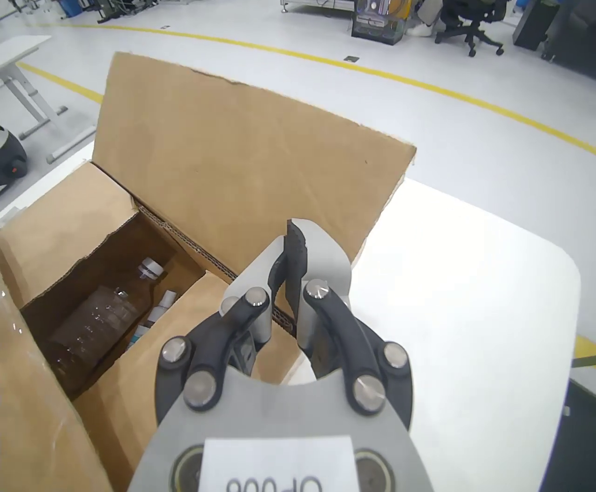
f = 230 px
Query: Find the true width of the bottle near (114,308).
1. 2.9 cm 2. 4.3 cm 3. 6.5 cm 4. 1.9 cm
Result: 3
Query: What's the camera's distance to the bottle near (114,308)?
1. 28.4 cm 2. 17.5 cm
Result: 1
